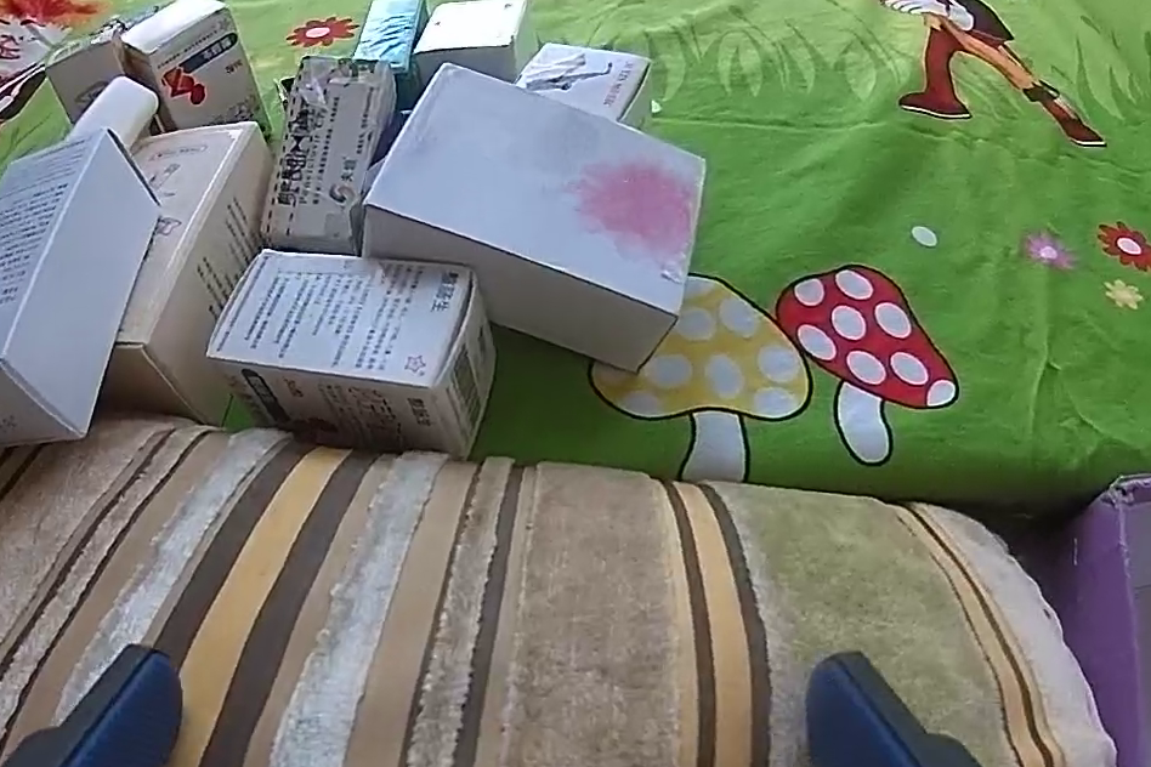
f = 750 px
For a 1.8 cm opening, is the pink blot at <640, 205> narrow enough?
no

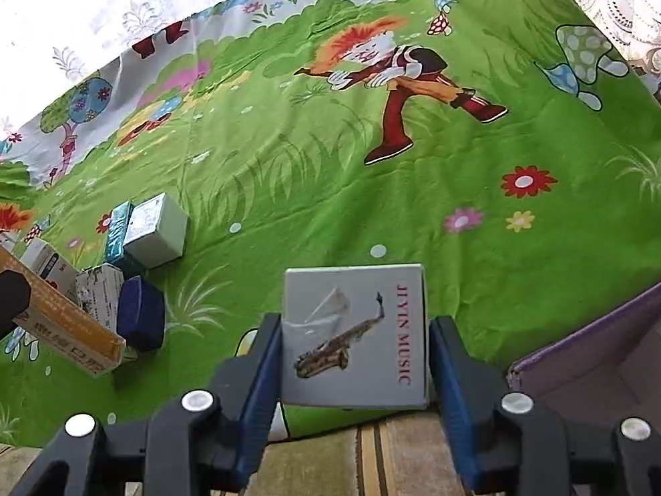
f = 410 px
For a 8 cm opening, is the small printed box at <354, 326> narrow enough?
yes

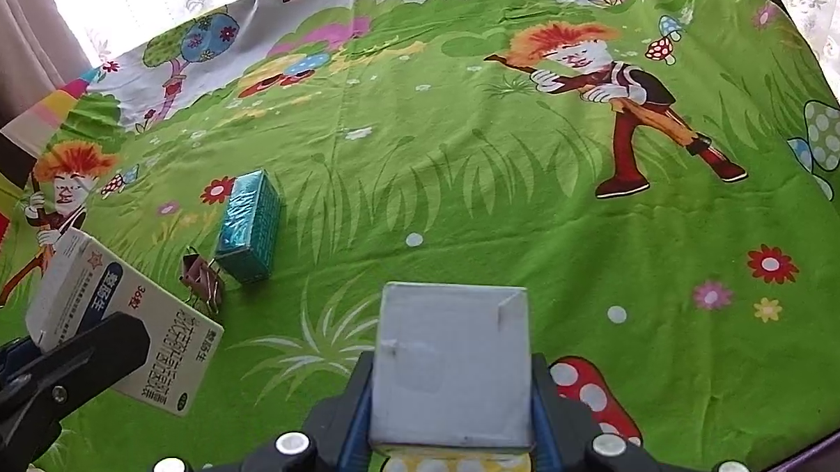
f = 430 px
For a 9.3 cm opening, is the white cube box at <452, 365> narrow enough?
yes

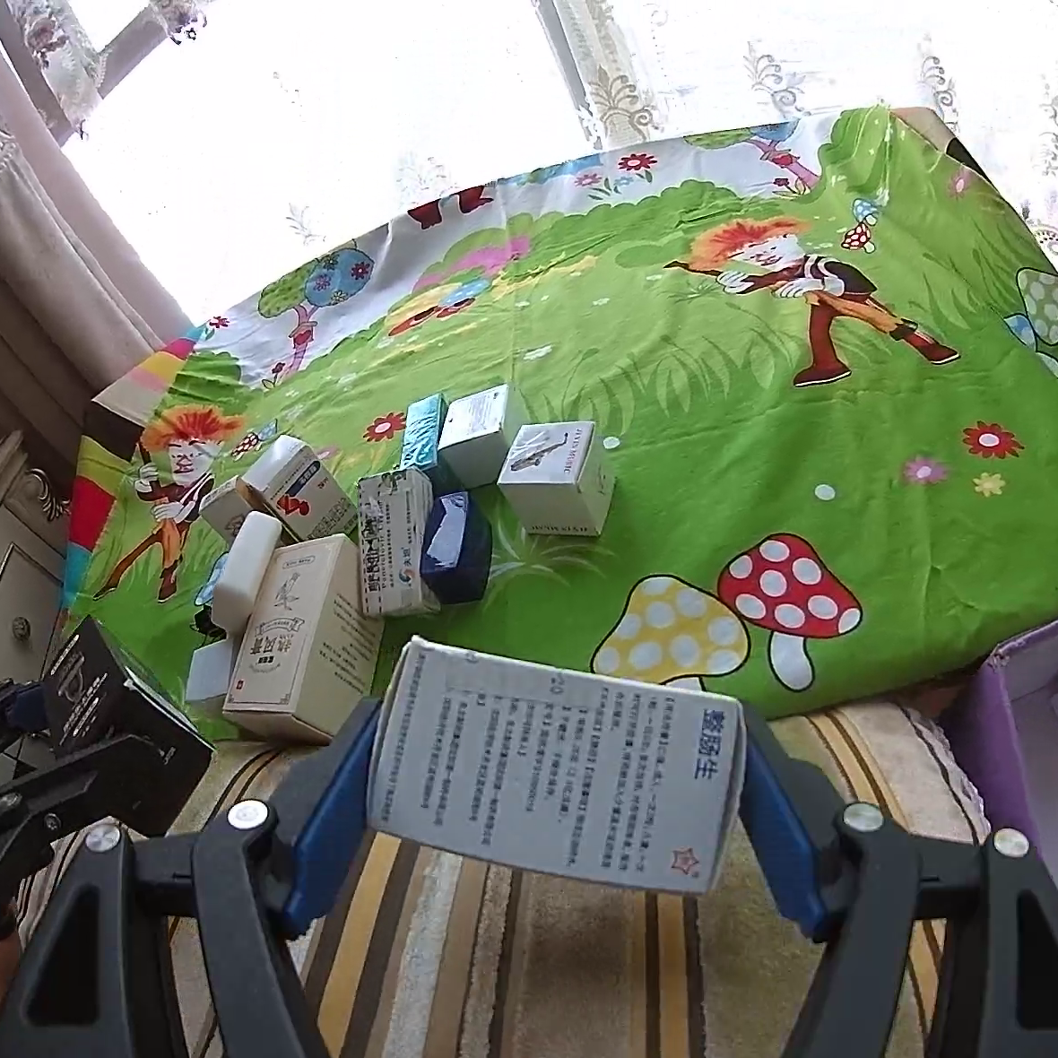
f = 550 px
For a 2 cm opening, is the blue box at <457, 532> narrow enough?
no

